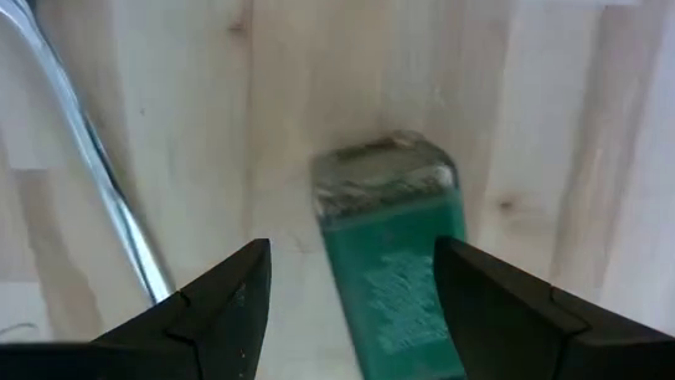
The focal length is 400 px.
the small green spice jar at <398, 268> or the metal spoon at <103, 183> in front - The small green spice jar.
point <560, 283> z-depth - 179 millimeters.
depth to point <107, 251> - 160 millimeters.
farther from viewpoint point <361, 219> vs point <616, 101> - Point <616, 101>.
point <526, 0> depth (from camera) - 140 millimeters.
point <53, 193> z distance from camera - 151 millimeters.
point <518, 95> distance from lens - 150 millimeters.
